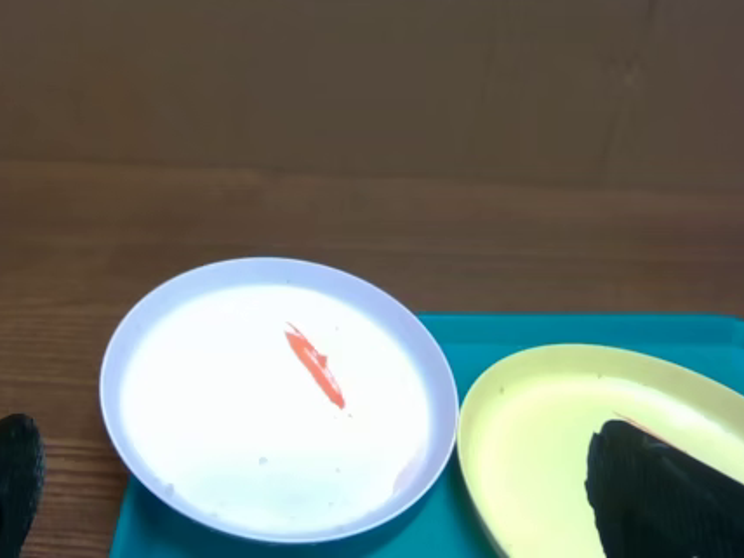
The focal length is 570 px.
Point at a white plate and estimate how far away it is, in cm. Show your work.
Position in the image: (277, 391)
Opposite edges: (101, 400), (456, 400)
Span in pixels = 456 - 101 = 355 px
Actual span: about 17.6 cm
Distance = focal length * actual span / span in pixels = 570 * 17.6 / 355 = 28.3 cm
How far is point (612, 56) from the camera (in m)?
0.55
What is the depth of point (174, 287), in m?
0.33
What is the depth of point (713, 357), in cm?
36.6
